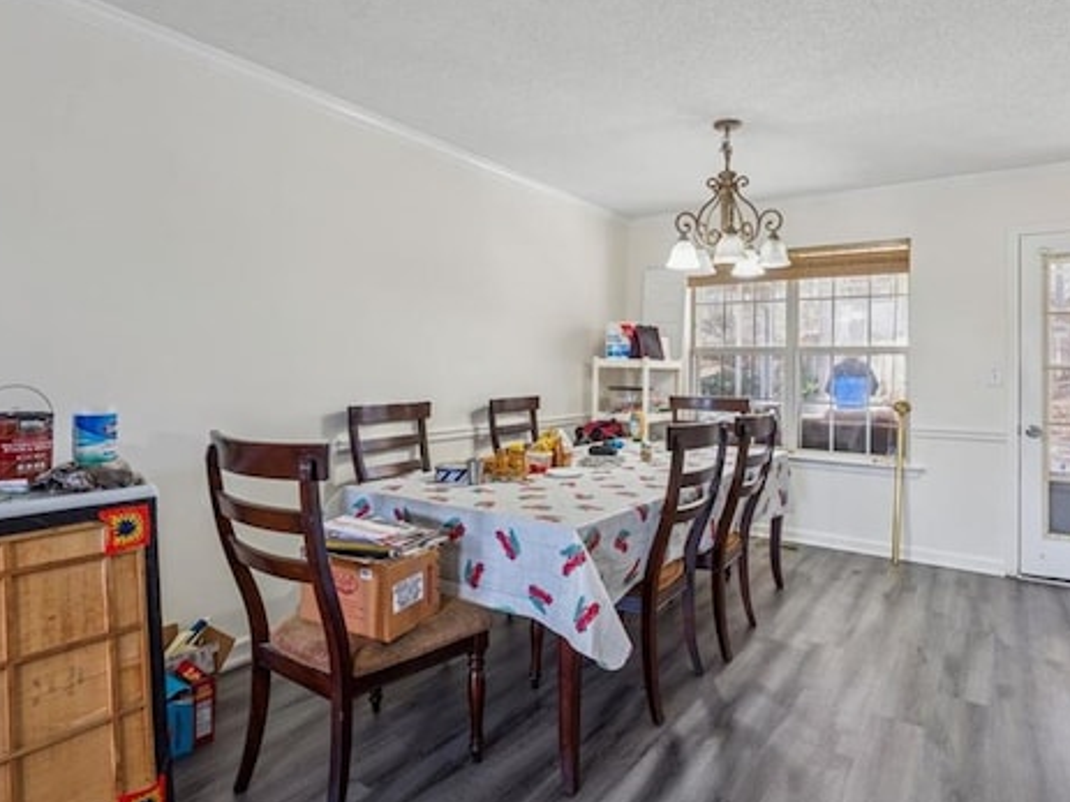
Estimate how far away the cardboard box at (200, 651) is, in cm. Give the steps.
Edges: (166, 648), (234, 647)
Physical size: about 23.1 cm
Apparent size = sqrt((234 - 166)^2 + (648 - 647)^2) = 68 px
Focal length: about 670 px
Depth = focal length * physical size / apparent size = 670 * 23.1 / 68 = 227.6 cm
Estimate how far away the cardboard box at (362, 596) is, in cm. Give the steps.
Edges: (297, 603), (442, 593)
Physical size: about 38.0 cm
Apparent size = sqrt((442 - 297)^2 + (603 - 593)^2) = 145 px
Depth = focal length * physical size / apparent size = 670 * 38.0 / 145 = 175.6 cm
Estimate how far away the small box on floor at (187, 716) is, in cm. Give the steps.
Edges: (183, 659), (187, 757)
Physical size: about 30.6 cm
Apparent size = sqrt((187 - 183)^2 + (757 - 659)^2) = 98 px
Depth = focal length * physical size / apparent size = 670 * 30.6 / 98 = 209.2 cm
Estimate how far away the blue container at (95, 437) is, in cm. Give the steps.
Edges: (95, 411), (95, 465)
Physical size: about 14.6 cm
Apparent size = 465 - 411 = 54 px
Depth = focal length * physical size / apparent size = 670 * 14.6 / 54 = 181.1 cm
